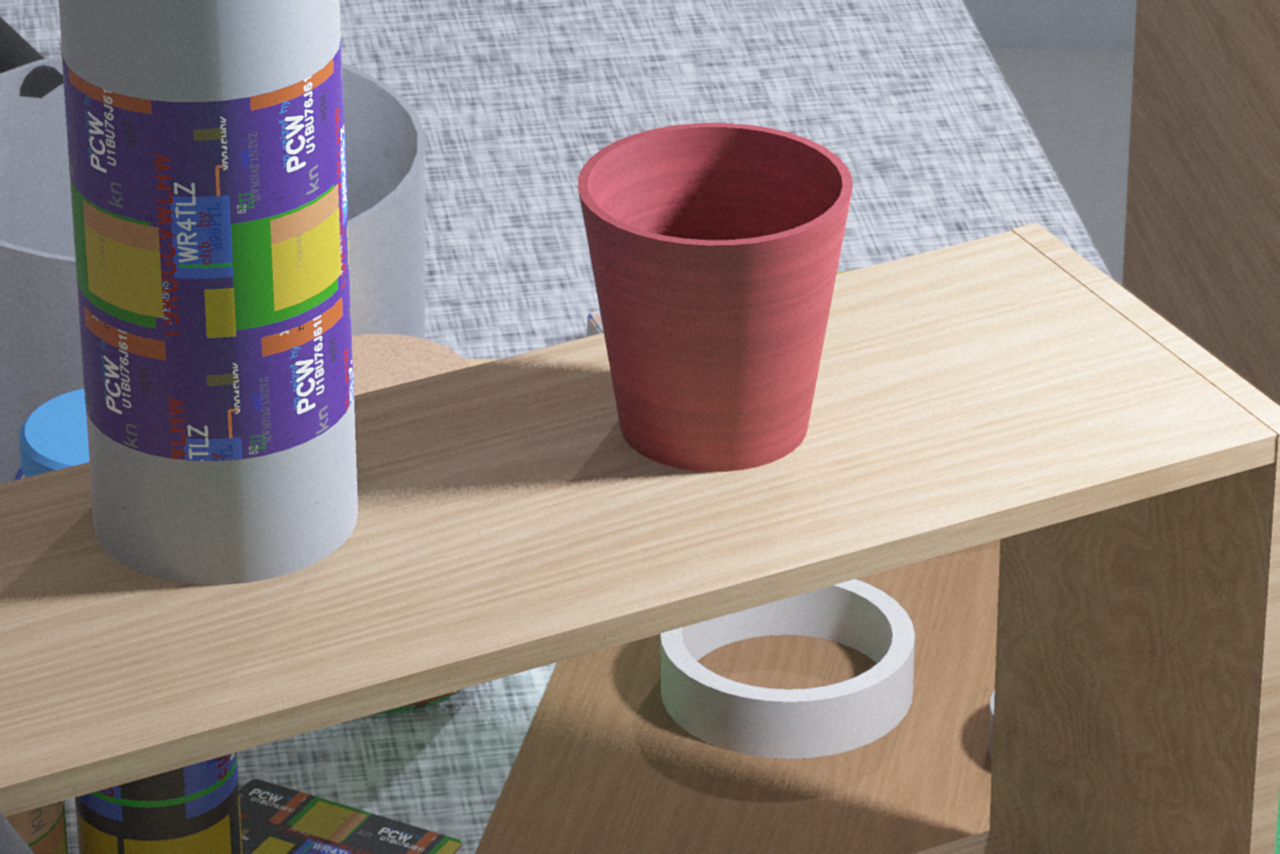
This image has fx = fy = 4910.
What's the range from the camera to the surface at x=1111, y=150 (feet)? 13.3 ft
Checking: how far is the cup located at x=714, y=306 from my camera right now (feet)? 4.6 ft
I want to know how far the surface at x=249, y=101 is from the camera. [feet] 4.3 ft
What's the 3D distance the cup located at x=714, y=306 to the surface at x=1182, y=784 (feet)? 0.9 ft
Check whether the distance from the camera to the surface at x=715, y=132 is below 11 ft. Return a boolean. true
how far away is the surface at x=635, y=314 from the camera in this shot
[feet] 4.6 ft
